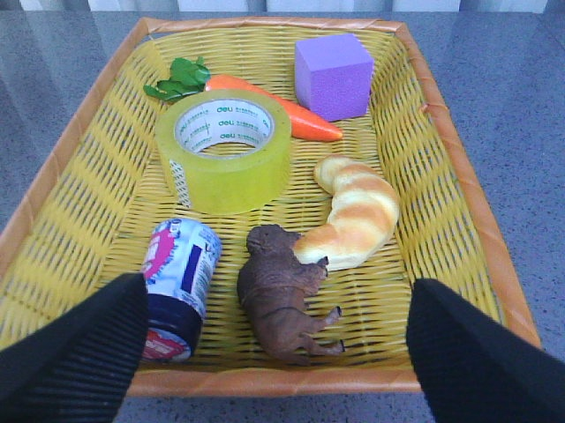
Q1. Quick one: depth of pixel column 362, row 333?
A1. 27.4 cm.

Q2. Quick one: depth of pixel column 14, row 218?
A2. 25.5 cm.

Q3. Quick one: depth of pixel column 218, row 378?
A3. 19.1 cm.

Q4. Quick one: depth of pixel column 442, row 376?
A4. 9.8 cm.

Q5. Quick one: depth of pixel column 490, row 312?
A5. 22.9 cm.

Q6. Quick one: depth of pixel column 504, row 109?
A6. 46.1 cm.

